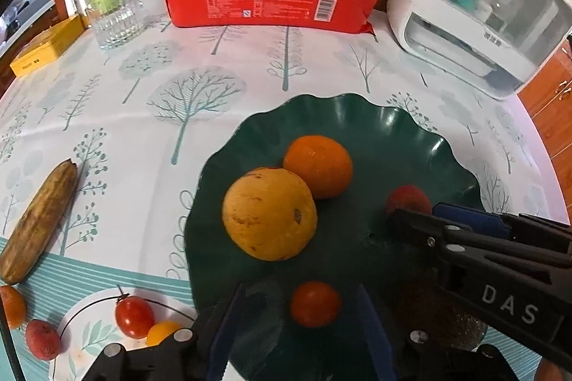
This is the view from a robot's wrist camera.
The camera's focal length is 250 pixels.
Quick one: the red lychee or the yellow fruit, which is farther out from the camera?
The red lychee.
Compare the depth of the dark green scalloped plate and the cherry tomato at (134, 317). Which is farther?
The dark green scalloped plate.
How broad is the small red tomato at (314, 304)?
3.0 cm.
